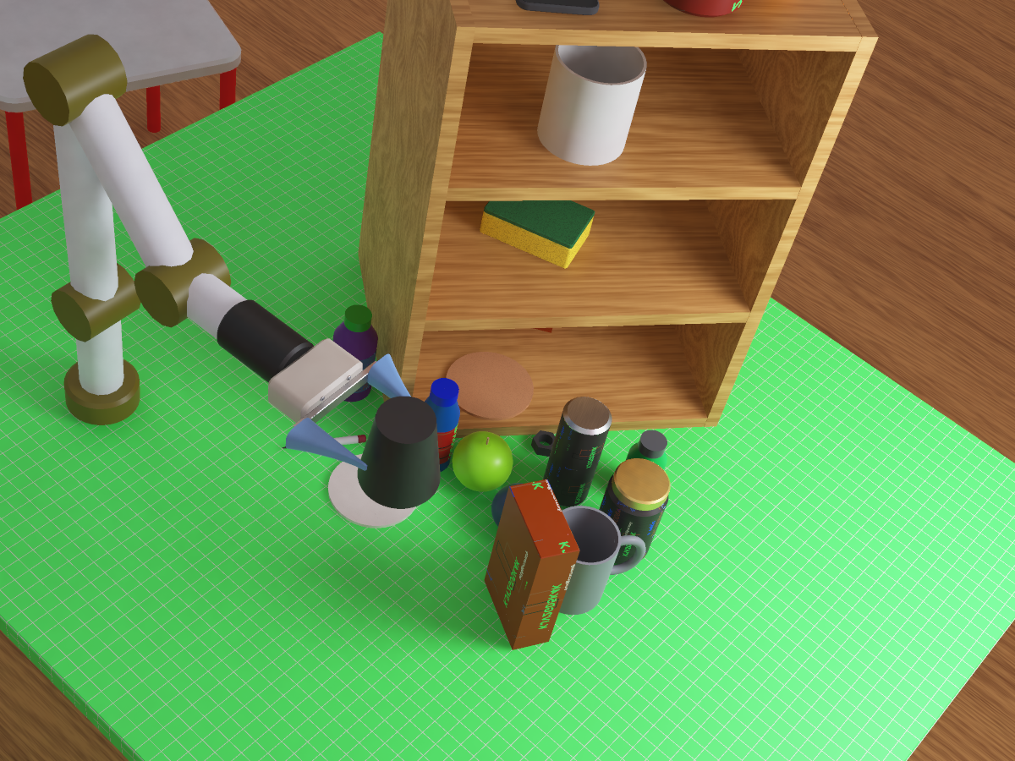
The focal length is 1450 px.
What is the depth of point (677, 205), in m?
1.68
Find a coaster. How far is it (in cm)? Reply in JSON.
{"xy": [491, 385], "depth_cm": 168.5}
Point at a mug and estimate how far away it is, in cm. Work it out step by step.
Pixel: (589, 106)
Edge pixels: (546, 91), (633, 111)
Size in pixels = √((633 - 546)² + (111 - 91)²) = 89 px
True size ≈ 8.6 cm
Depth = focal length × true size / size in pixels = 1450 × 8.6 / 89 = 140.1 cm
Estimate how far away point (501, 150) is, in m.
1.41
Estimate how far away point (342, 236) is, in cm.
184.2
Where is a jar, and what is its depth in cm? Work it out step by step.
Pixel: (636, 501)
Edge pixels: (620, 535), (650, 461)
Size in pixels = √((650 - 620)² + (535 - 461)²) = 80 px
True size ≈ 8.3 cm
Depth = focal length × true size / size in pixels = 1450 × 8.3 / 80 = 150.4 cm
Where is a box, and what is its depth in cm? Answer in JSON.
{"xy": [530, 563], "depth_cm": 138.1}
